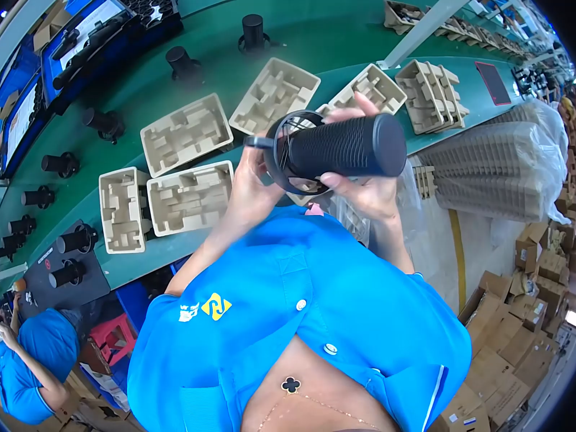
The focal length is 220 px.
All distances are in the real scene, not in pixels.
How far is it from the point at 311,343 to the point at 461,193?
1.56 metres

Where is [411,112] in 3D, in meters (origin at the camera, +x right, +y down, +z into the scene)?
(0.426, -0.350, 0.604)

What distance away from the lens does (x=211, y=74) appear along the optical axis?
2.055ft

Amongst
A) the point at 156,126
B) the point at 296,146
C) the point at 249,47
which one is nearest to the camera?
the point at 296,146

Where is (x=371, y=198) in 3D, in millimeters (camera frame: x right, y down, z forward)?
(89, -19, 221)

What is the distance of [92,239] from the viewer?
49.9 cm

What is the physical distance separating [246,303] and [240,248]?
0.07 meters

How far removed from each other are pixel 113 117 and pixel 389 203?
74.1cm

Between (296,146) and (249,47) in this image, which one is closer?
(296,146)

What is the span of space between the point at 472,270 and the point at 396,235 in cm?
213.8

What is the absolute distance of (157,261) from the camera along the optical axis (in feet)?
1.92

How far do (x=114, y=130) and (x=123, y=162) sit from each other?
108 millimetres

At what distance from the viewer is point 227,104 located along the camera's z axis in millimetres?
676

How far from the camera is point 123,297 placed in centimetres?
97.6

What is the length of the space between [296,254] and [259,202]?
91 millimetres

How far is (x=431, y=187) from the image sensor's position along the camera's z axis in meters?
1.33

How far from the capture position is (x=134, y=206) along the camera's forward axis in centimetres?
46.0

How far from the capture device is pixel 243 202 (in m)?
0.27

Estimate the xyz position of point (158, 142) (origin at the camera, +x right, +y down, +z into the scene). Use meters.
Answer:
(-0.346, -0.202, 0.499)

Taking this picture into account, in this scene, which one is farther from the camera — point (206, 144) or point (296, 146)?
point (206, 144)

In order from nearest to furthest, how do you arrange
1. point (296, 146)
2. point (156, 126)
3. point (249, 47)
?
point (296, 146)
point (156, 126)
point (249, 47)

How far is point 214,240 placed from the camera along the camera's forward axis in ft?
0.96
